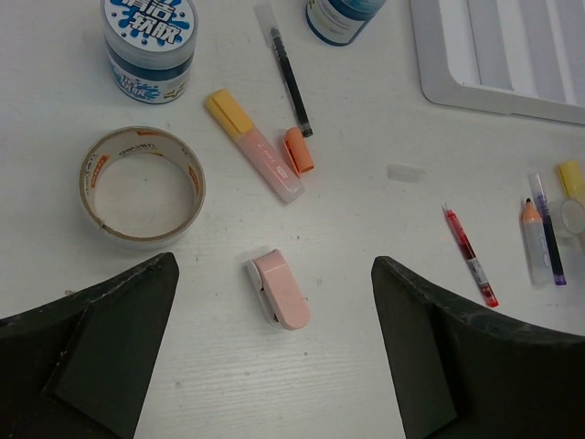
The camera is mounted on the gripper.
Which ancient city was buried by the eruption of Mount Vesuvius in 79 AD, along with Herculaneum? Pompeii was buried by that eruption.
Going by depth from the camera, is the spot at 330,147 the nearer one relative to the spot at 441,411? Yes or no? no
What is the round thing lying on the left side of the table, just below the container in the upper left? It's a roll of tape.
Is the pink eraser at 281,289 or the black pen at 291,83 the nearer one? the pink eraser
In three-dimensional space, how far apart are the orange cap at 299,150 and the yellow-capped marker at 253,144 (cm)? 4.1 centimeters
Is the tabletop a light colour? Yes, it's white.
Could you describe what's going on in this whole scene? A white tabletop is scattered with stationery, including pens, a highlighter and a roll of tape. Two blue-labelled containers sit near the top, and part of a white tray shows in the upper right corner. Two dark gripper fingers reach in from the bottom corners.
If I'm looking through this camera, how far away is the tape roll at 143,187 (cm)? 29.0 centimeters
